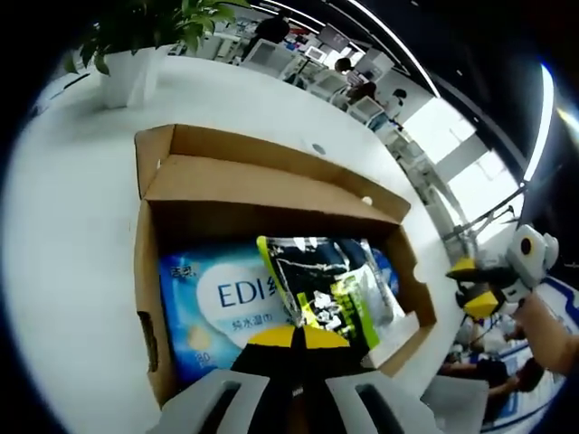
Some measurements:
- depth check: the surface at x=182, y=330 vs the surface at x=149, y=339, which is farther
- That's the surface at x=182, y=330.
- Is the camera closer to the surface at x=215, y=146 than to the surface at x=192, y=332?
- nope
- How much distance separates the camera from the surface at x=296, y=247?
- Its depth is about 5.8 inches.
